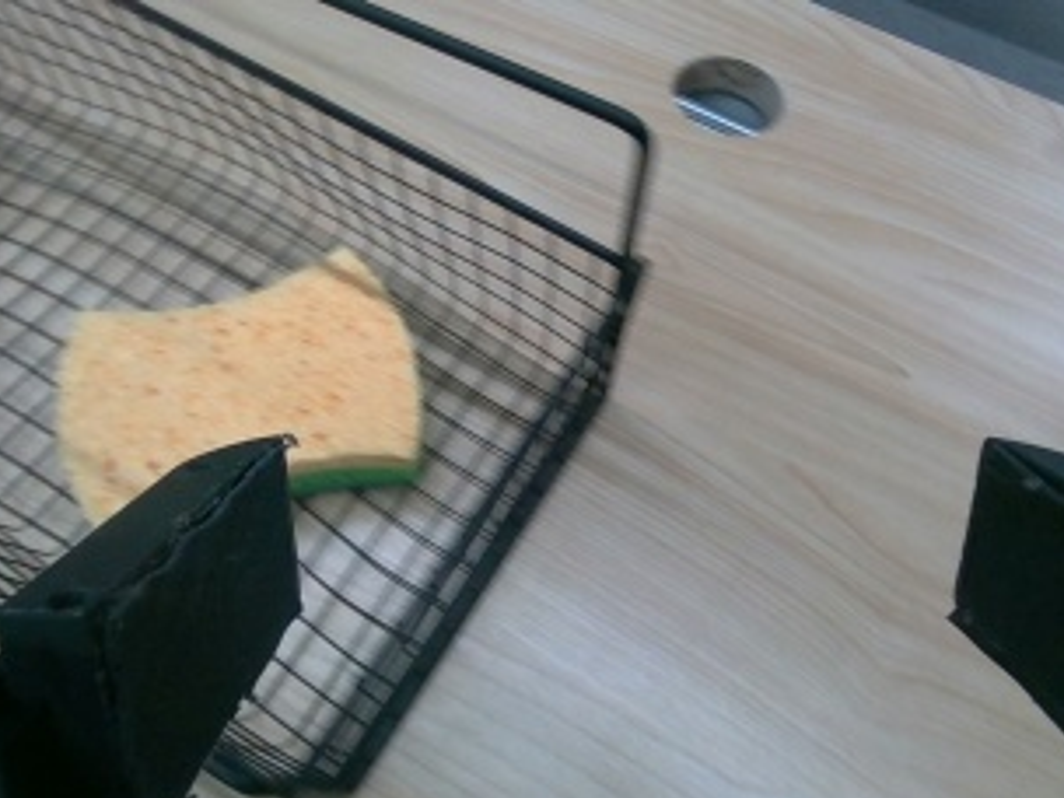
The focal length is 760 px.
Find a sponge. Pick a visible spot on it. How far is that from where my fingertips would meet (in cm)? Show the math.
Where the fingertips would meet: at (622, 463), depth ≈ 11.2 cm
Sponge: at (281, 358), depth ≈ 22.5 cm
Forward = object depth − fingertip depth = 22.5 − 11.2 = 11.3 cm
Right of the fingertips ≈ -9.2 cm
Down from the fingertips ≈ -2.4 cm
Distance = √(forward² + right² + down²) = √(11.3² + (-9.2)² + (-2.4)²) = 14.8 cm
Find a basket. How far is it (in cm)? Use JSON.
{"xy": [180, 169], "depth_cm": 29.0}
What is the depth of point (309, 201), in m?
0.288
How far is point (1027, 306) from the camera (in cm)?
29.3
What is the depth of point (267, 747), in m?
0.201
